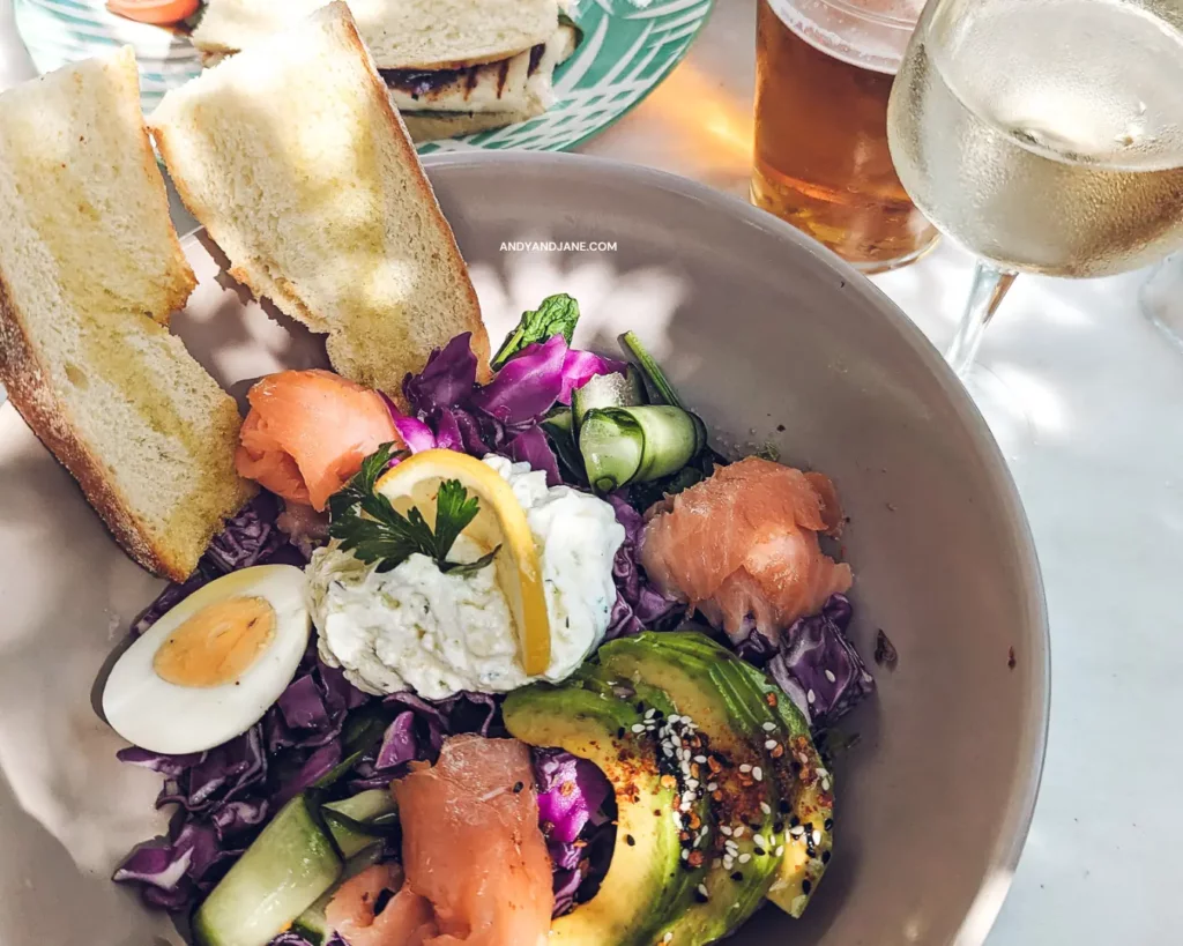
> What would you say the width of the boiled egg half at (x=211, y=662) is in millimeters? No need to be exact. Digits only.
35
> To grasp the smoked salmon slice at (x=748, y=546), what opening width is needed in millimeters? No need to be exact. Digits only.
51
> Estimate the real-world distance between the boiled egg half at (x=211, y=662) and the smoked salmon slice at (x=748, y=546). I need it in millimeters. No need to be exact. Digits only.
137
